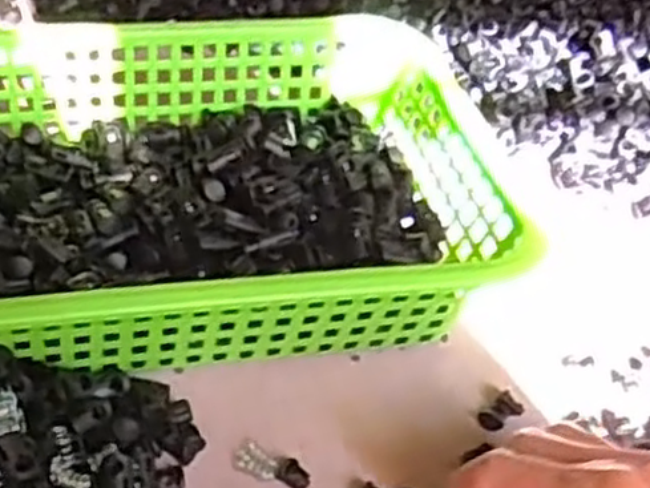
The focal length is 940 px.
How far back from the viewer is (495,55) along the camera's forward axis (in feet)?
2.262

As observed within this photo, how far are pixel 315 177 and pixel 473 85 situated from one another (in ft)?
0.697

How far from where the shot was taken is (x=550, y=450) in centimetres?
36.3

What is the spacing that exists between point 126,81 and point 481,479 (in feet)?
1.008

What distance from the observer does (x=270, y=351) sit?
1.457ft

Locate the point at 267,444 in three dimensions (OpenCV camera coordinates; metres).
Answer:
(-0.027, 0.092, 0.423)

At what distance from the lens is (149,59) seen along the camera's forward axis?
53.6 centimetres

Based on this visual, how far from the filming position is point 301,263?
0.467m

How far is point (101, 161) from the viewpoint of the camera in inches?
20.05

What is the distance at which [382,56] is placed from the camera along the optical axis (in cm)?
55.6

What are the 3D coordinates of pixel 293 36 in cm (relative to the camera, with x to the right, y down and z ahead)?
(-2.2, -12.0, 56.8)

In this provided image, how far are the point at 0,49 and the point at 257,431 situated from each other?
0.837 ft

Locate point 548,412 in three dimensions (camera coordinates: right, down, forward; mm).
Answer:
(107, 84, 475)

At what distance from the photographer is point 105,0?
0.685 meters

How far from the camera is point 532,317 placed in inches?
20.57
